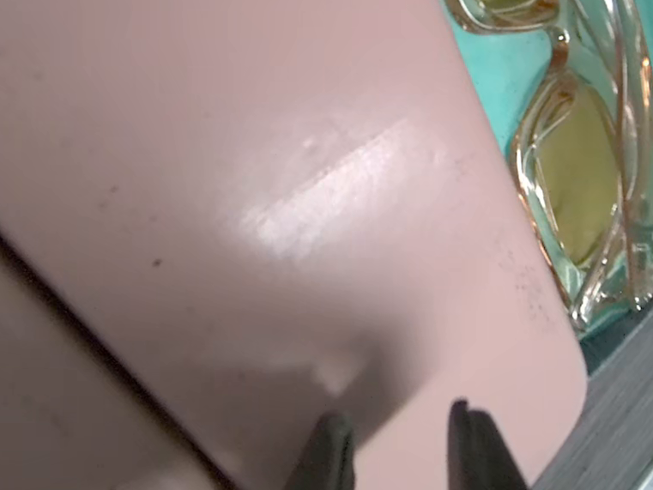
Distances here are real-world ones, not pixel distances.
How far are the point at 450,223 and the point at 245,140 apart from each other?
4.0cm

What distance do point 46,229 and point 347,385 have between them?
51mm

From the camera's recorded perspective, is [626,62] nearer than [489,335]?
No

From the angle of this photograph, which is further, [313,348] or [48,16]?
[313,348]

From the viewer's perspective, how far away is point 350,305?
9.4 centimetres

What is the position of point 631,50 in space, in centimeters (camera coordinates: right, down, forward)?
(7.7, -4.5, 13.1)

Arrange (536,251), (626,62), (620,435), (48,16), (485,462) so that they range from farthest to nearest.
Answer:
(620,435), (626,62), (536,251), (485,462), (48,16)

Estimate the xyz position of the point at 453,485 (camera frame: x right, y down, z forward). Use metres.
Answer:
(0.020, 0.033, 0.093)

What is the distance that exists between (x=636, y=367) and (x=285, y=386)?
0.16 metres

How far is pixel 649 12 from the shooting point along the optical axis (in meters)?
0.13

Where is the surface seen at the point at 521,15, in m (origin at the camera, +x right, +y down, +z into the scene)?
(0.046, -0.050, 0.125)

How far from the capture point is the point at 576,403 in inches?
5.24

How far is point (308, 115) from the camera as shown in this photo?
0.264ft

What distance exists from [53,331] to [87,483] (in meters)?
0.02

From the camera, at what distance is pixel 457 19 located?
0.12 m

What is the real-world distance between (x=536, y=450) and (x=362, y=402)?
51 mm

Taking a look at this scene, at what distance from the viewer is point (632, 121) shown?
140 mm

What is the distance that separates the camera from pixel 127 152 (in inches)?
2.83

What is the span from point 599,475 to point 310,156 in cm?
17.9

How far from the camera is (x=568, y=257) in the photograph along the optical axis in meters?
0.15

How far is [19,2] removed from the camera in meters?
0.06

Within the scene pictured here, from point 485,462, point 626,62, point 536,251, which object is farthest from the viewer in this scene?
point 626,62
